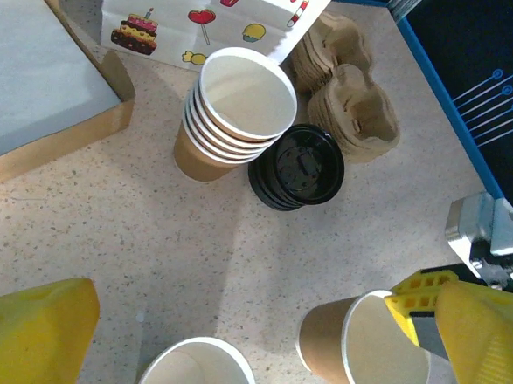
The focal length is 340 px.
Question: what move, relative to the hand itself, reaches the printed bag @ column 198, row 5
[centimetres] Tell me briefly.
Answer: Estimate: 7.1 cm to the left, 6.9 cm up and 32.2 cm forward.

